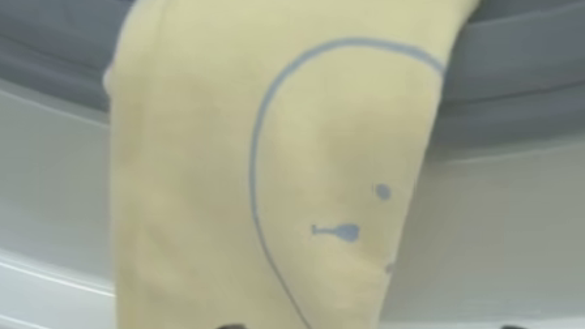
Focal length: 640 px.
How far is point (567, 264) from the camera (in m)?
0.165
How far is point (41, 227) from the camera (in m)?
0.173
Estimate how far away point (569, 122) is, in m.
0.126
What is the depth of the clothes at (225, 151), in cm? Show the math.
Physical size ≈ 6.2 cm
Opposite edges: (109, 118), (409, 205)
Apparent size = √((409 - 109)² + (205 - 118)²) = 312 px
Depth = focal length · physical size / apparent size = 640 · 6.2 / 312 = 12.7 cm
